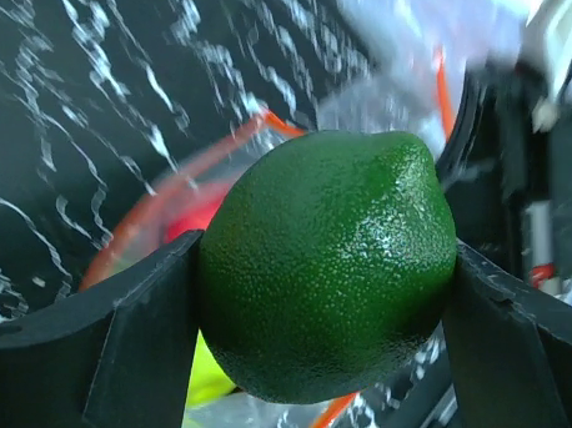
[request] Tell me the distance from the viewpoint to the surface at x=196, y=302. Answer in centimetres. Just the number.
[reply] 9.4
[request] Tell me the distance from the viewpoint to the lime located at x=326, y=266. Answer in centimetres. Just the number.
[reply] 10.5
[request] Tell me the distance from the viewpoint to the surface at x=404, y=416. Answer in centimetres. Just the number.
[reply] 11.1
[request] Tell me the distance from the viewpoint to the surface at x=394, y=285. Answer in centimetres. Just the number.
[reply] 10.8
